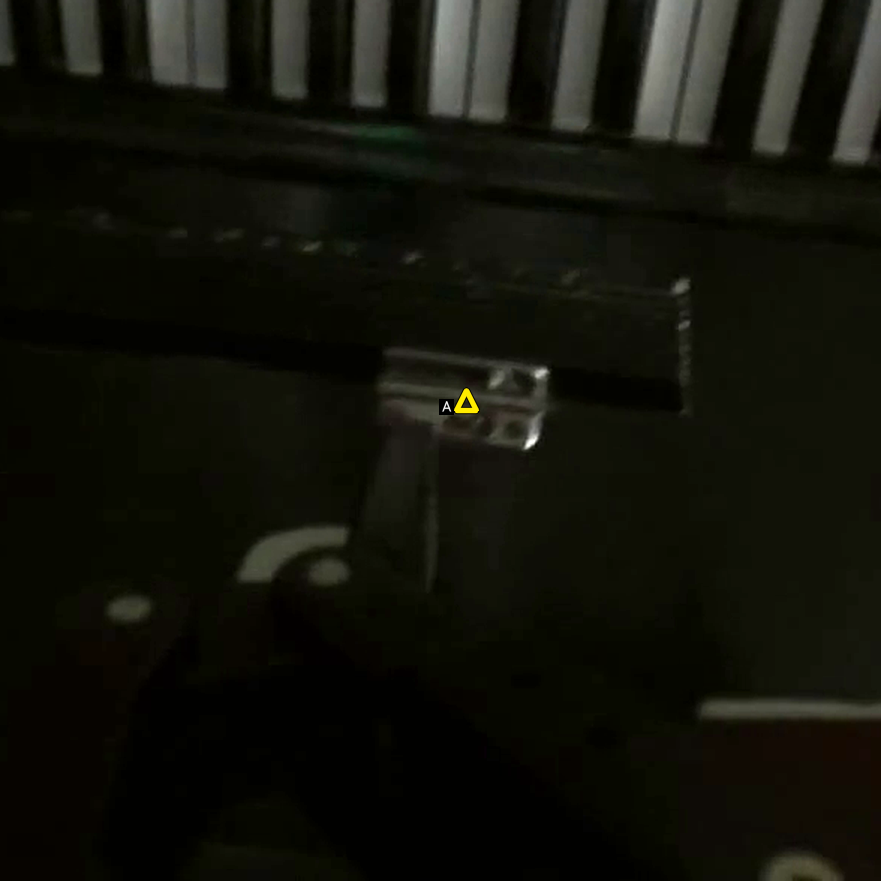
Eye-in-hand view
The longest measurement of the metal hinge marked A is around five centimetres.
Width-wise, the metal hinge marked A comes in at two centimetres.
